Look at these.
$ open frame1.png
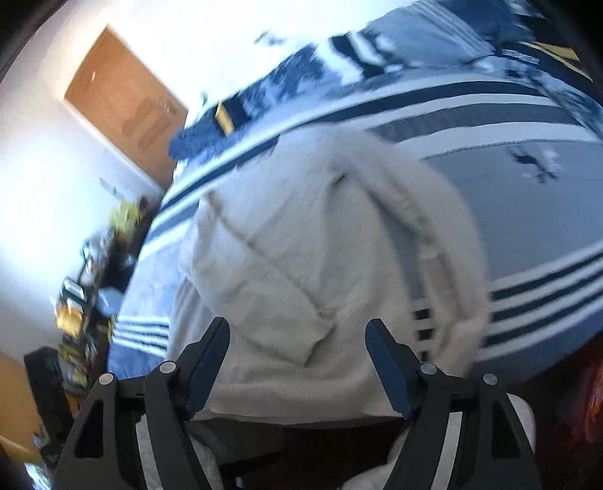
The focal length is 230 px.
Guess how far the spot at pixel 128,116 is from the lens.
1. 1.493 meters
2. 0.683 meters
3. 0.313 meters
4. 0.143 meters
1.
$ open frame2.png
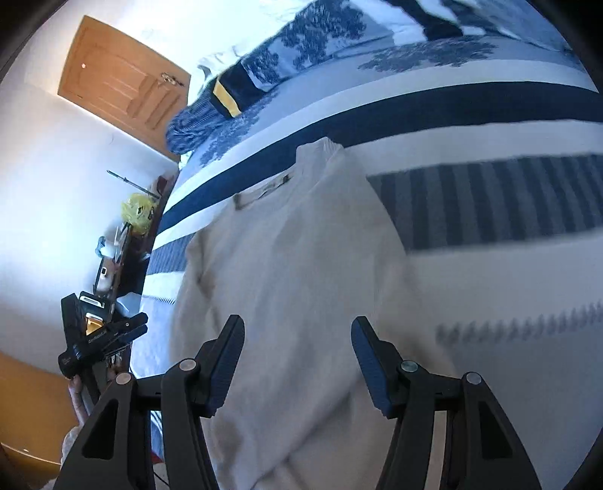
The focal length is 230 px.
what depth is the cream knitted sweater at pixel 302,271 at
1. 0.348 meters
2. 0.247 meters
2.
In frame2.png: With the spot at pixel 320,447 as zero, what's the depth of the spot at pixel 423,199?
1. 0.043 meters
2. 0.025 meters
1.
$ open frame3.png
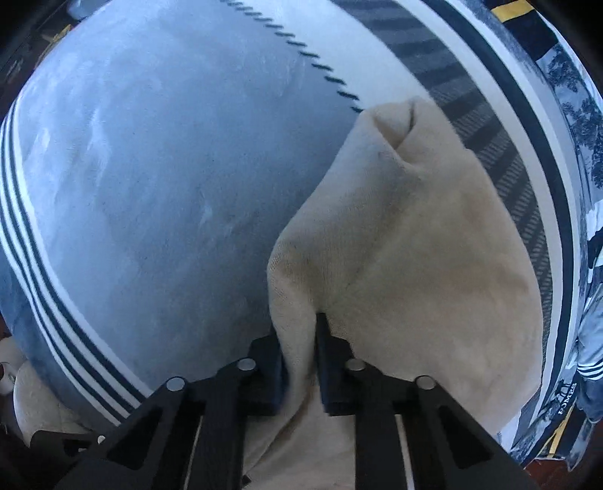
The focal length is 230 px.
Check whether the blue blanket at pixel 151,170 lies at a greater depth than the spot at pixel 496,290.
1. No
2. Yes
1.
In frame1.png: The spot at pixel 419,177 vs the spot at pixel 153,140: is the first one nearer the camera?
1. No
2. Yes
2.
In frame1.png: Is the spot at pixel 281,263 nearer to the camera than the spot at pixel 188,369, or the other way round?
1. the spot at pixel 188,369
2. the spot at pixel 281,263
1.
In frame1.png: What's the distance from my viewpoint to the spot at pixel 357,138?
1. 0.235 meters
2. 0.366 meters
2.
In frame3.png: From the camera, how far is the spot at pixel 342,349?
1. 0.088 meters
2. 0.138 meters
1.
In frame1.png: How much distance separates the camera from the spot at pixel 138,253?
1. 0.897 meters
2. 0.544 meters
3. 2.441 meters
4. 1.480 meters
4.
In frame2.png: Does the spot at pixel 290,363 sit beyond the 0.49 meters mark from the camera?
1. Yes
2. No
2.
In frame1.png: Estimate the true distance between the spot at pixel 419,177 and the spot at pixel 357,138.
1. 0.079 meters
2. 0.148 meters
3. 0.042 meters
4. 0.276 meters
2.
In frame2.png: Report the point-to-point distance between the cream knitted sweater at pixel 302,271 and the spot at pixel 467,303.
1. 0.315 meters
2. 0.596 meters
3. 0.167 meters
3.
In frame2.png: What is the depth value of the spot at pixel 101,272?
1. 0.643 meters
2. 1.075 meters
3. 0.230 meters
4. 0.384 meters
2.
